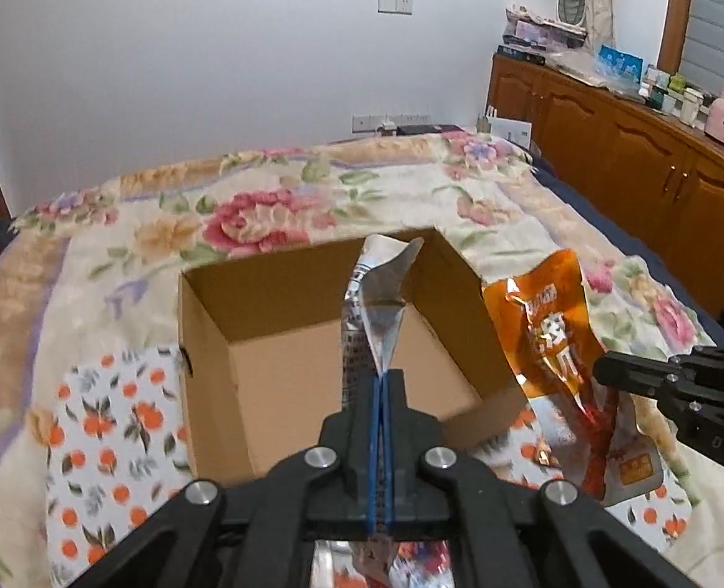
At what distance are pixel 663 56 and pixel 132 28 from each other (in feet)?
7.54

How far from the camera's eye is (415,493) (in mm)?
74

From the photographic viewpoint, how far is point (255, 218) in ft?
2.43

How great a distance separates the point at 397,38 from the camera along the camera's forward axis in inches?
58.92

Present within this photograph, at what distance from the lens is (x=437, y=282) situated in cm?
47.3

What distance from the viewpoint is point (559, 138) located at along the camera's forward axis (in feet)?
4.79

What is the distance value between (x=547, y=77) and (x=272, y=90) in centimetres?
124.7

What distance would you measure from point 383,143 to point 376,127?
2.956 ft

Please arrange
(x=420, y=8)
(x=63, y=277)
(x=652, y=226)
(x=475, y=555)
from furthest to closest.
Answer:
(x=420, y=8), (x=652, y=226), (x=63, y=277), (x=475, y=555)

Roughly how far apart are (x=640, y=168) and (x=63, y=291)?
1.73 meters

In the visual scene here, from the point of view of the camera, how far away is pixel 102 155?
1.35 metres

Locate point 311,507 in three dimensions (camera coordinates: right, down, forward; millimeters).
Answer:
(-11, 45, 71)

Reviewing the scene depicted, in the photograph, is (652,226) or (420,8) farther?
(420,8)

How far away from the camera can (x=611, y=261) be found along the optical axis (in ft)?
2.26

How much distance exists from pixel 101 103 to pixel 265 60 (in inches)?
29.54

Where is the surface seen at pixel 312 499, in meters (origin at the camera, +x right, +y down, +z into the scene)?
(-0.011, 0.044, 0.073)

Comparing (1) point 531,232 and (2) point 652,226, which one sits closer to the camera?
(1) point 531,232

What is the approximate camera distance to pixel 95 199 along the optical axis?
737mm

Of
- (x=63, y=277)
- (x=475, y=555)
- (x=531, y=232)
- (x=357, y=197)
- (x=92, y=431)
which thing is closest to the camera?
(x=475, y=555)

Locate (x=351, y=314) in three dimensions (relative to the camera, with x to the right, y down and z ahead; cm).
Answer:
(-0.4, 0.7, 13.2)

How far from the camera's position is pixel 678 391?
13.4 cm

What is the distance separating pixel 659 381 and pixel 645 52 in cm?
192.6

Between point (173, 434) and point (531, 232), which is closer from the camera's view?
point (173, 434)
